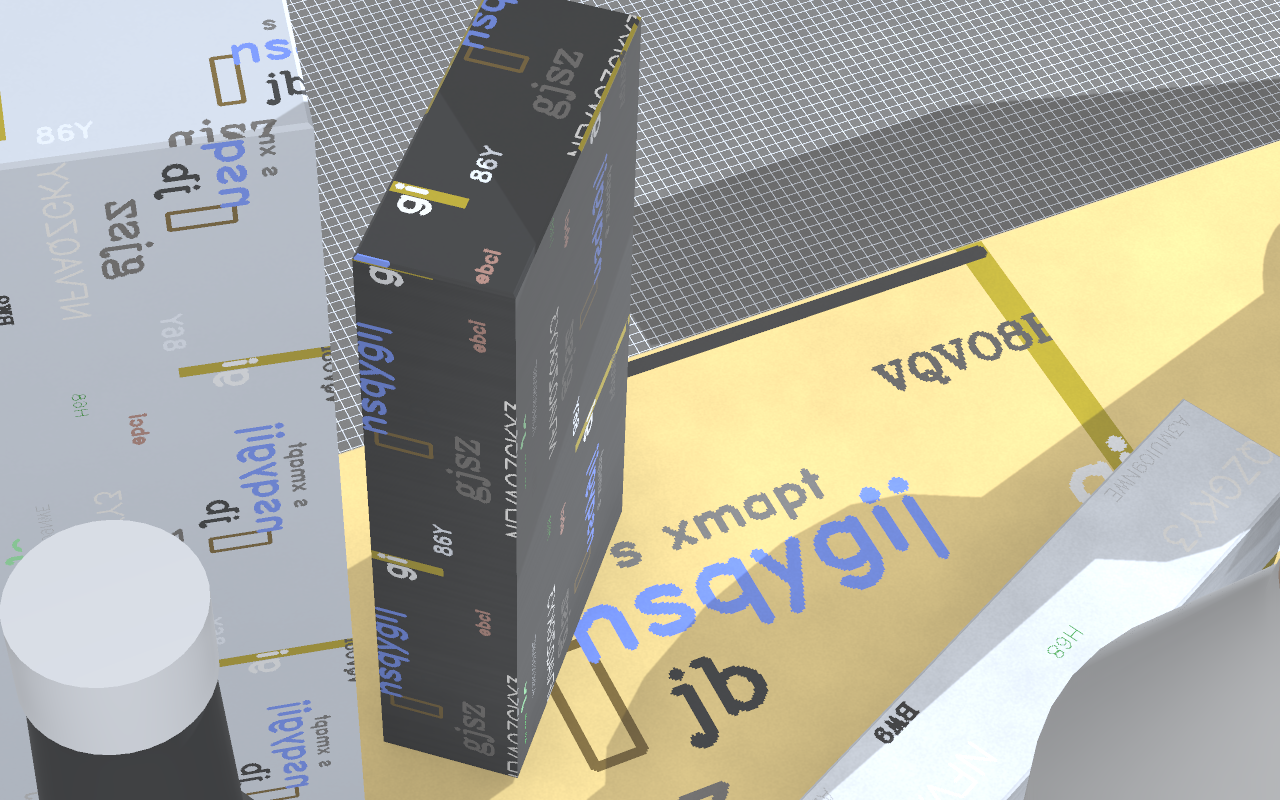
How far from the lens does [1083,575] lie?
2.503ft

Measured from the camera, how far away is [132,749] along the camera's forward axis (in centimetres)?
43.5

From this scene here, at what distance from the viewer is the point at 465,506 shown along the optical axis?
0.689 m

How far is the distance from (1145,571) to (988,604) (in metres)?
0.042

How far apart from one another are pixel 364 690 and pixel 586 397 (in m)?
0.110

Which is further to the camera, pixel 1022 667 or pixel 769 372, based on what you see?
pixel 769 372

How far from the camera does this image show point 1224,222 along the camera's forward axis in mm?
905

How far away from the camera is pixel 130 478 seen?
570 millimetres

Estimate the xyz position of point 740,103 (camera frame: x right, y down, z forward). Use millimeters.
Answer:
(73, -215, 2177)

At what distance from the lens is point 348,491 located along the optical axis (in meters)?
0.829

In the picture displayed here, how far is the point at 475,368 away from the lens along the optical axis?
650 mm

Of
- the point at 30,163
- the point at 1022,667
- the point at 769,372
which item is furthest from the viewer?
the point at 769,372

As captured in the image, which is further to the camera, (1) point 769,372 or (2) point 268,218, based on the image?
(1) point 769,372

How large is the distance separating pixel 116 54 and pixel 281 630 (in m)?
0.146

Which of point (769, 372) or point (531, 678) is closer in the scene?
point (531, 678)

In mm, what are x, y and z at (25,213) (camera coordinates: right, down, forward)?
(-105, -32, 511)

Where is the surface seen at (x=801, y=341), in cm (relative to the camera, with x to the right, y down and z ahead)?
(4.7, -1.7, 86.9)

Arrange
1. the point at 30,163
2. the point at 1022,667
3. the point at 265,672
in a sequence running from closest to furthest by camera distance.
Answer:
the point at 30,163 < the point at 265,672 < the point at 1022,667

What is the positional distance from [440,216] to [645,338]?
1.385 m

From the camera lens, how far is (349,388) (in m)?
1.992

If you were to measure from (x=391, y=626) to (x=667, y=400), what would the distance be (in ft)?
0.486

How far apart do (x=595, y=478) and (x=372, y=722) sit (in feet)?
0.283

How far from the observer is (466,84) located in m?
0.669
